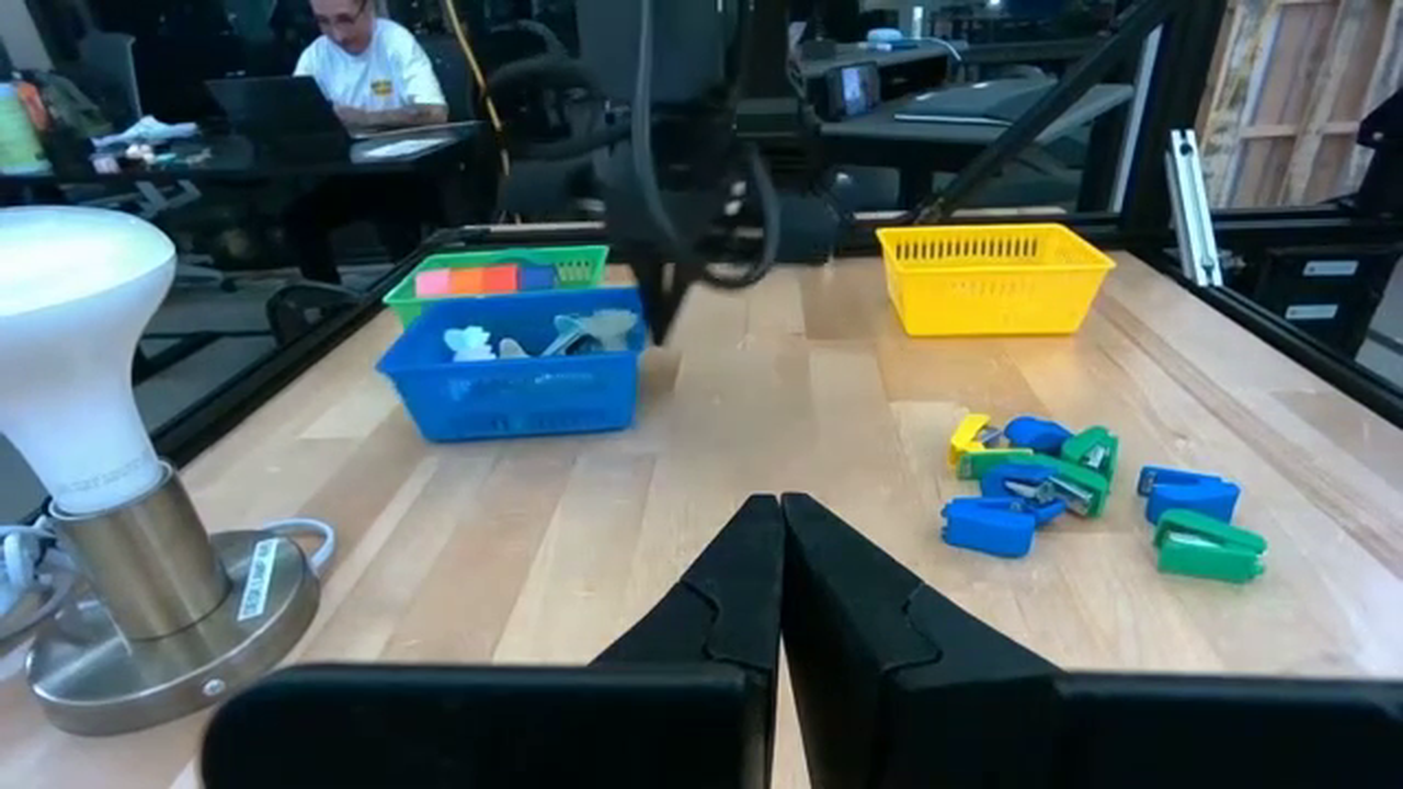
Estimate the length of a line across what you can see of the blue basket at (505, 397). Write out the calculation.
Actual size ≈ 14.2 cm
Edges: (387, 374), (638, 356)
Size in pixels = √((638 - 387)² + (374 - 356)²) = 252 px
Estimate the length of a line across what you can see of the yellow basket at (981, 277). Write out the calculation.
Actual size ≈ 14.6 cm
Edges: (888, 279), (1103, 279)
Size in pixels = 1103 - 888 = 215 px
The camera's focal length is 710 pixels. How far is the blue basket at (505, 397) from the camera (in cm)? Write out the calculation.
Depth = focal length × actual size / size in pixels = 710 × 14.2 / 252 = 40.0 cm
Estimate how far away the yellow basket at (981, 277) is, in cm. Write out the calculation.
Depth = focal length × actual size / size in pixels = 710 × 14.6 / 215 = 48.2 cm
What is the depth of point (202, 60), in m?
2.741
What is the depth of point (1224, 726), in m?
0.035
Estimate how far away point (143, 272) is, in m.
0.223
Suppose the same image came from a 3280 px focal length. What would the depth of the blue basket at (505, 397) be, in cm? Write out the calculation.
Depth = focal length × actual size / size in pixels = 3280 × 14.2 / 252 = 184.8 cm
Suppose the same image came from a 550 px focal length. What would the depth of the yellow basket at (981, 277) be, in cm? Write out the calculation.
Depth = focal length × actual size / size in pixels = 550 × 14.6 / 215 = 37.3 cm
